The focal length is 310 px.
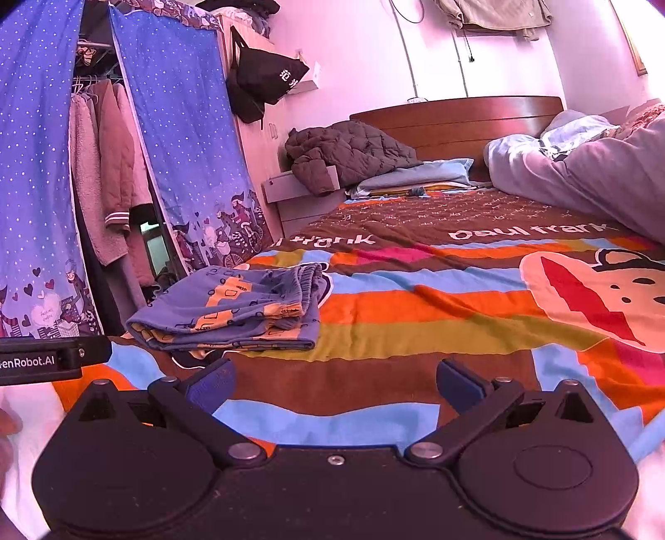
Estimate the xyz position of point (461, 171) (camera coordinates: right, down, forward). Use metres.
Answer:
(0.672, -0.612, 1.476)

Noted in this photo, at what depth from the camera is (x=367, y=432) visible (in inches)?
6.72

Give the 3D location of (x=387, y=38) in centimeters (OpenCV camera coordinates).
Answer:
(36.9, -174.2, 163.9)

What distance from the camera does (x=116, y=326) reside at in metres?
0.744

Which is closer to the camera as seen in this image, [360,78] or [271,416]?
[271,416]

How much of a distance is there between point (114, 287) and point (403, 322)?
3.077ft

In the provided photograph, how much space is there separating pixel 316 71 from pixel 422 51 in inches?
29.88

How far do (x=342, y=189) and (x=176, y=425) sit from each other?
66.30 inches

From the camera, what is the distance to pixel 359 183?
160.7cm

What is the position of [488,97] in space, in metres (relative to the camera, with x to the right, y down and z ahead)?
(1.004, -1.240, 1.572)

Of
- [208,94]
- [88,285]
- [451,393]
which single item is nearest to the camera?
[451,393]

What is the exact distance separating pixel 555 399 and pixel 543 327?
20.6 centimetres

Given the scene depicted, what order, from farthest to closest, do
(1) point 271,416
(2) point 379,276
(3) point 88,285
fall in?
1. (3) point 88,285
2. (2) point 379,276
3. (1) point 271,416

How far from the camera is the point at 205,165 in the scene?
1.117 metres

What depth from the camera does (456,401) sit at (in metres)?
0.107

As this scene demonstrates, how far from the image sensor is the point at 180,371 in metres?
0.274

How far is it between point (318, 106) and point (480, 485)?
92.36 inches

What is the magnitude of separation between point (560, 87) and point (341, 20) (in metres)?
1.648

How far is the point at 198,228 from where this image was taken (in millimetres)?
1038

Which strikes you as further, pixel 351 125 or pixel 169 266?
pixel 351 125

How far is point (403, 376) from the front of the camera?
219 mm

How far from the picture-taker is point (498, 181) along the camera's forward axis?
1.191m

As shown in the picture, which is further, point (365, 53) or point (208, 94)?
point (365, 53)
